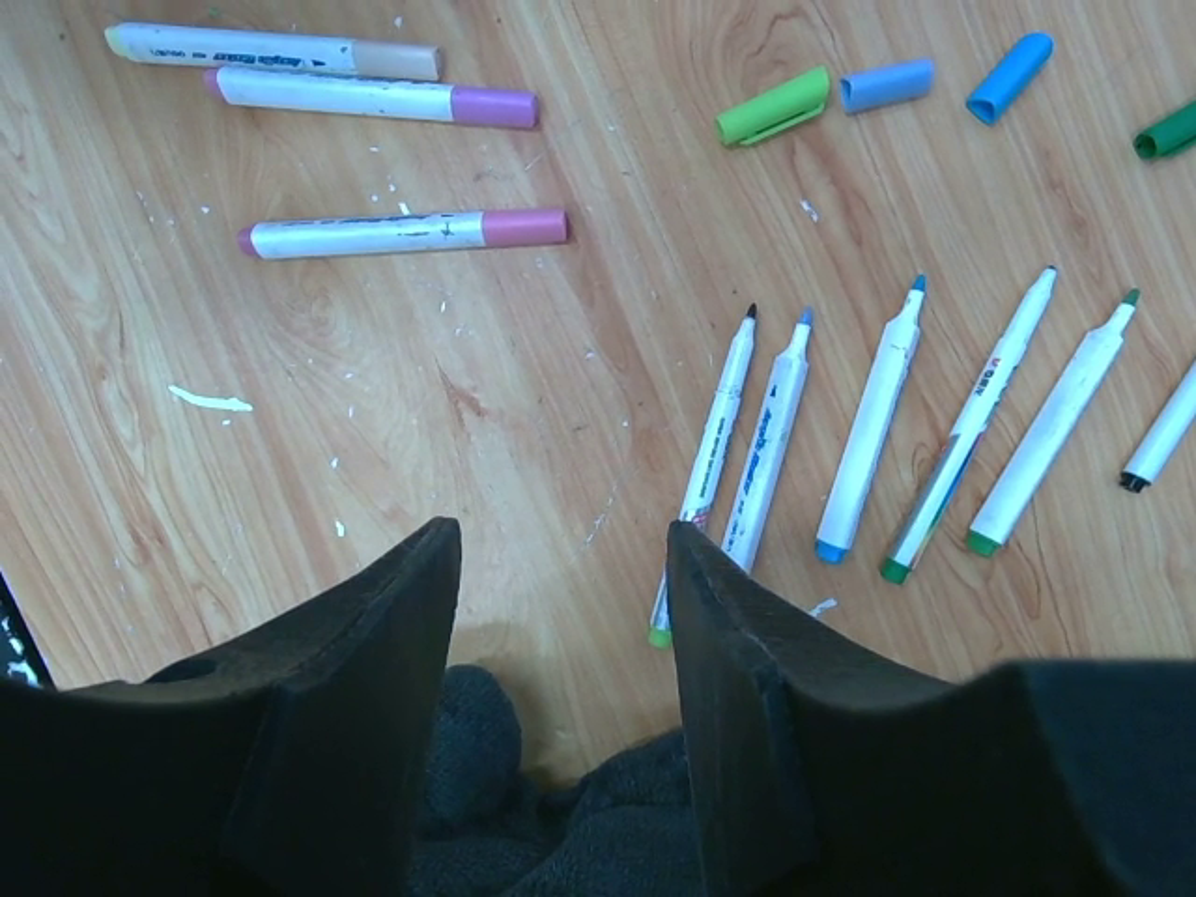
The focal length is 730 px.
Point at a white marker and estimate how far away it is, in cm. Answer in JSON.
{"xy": [899, 341], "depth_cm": 26.5}
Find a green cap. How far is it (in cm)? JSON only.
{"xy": [795, 101], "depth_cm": 25.9}
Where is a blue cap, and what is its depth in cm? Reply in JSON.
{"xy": [1032, 51], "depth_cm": 25.5}
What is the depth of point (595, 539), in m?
0.28
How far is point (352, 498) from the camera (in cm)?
28.6
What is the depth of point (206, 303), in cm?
28.1
